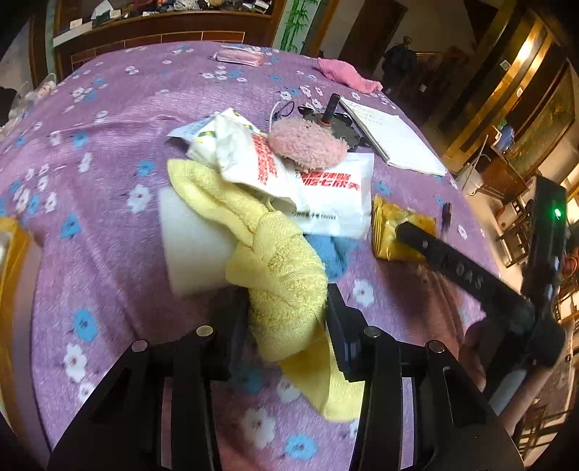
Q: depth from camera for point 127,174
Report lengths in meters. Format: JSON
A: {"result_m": 0.156}
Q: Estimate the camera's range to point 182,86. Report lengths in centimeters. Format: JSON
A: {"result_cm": 25.1}
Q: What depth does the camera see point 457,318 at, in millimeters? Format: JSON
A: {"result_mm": 175}
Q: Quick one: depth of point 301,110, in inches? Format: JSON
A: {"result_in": 7.2}
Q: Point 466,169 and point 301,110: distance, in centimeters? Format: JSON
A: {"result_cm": 222.6}
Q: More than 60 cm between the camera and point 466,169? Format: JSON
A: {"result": true}
